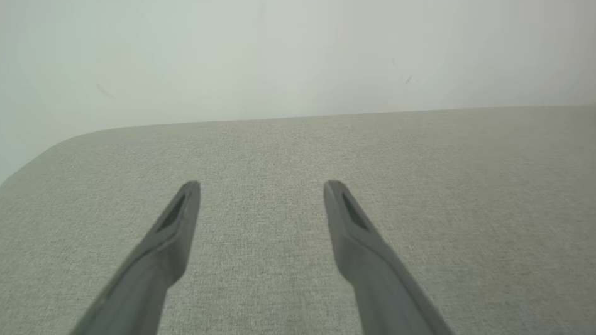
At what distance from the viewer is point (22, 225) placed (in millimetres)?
246

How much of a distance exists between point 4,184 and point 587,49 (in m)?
0.99

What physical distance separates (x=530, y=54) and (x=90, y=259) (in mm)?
783

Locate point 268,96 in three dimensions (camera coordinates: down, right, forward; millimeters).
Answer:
(-142, -58, 610)

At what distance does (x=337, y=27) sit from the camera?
56.7cm

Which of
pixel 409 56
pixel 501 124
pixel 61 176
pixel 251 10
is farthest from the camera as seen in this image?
pixel 409 56

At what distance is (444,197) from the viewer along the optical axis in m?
0.28

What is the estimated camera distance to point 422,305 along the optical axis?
0.07 meters

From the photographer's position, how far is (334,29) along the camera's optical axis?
22.33 inches

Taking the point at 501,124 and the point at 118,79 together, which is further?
the point at 118,79

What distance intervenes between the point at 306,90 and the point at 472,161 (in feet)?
1.17

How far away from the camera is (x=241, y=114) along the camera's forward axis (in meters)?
0.62

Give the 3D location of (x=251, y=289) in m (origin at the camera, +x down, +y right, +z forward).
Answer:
(0.082, -0.031, 0.198)

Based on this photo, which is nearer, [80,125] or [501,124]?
[501,124]

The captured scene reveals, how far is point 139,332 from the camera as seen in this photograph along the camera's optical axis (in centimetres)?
6.1

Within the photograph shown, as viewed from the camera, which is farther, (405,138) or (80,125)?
(80,125)

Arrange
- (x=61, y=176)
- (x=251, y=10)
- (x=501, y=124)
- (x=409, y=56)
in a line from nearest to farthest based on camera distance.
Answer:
1. (x=61, y=176)
2. (x=501, y=124)
3. (x=251, y=10)
4. (x=409, y=56)

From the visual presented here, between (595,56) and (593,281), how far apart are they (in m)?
0.64

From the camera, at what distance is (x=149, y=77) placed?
0.56 meters

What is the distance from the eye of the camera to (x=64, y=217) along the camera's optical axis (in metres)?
0.25

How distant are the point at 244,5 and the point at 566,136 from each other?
49.5 centimetres

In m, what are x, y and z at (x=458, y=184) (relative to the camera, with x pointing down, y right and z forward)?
(0.016, 0.146, 0.294)

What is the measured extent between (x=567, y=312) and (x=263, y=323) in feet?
0.61
